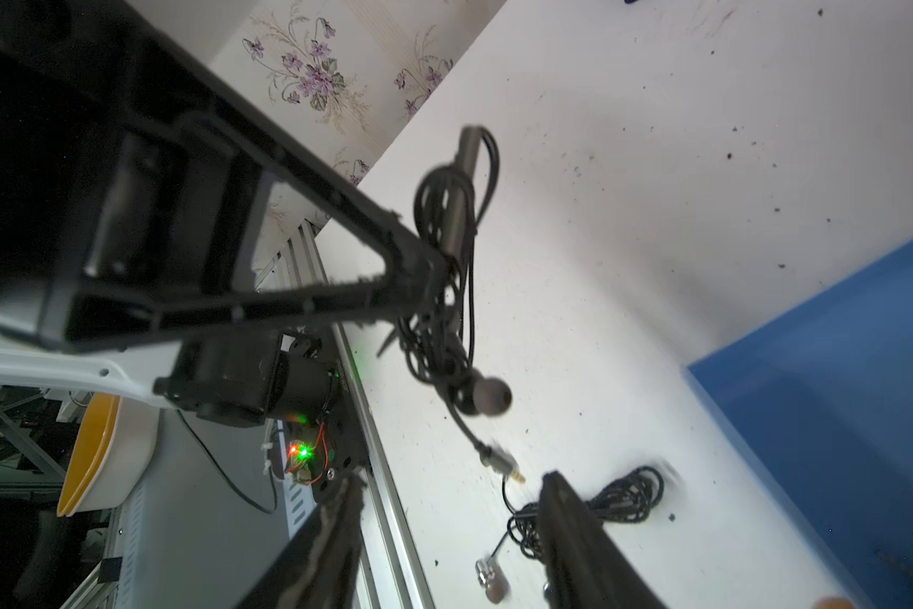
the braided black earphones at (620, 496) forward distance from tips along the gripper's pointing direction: 72 millimetres
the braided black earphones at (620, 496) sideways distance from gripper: 99 millimetres right
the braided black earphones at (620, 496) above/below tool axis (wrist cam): 102 millimetres down
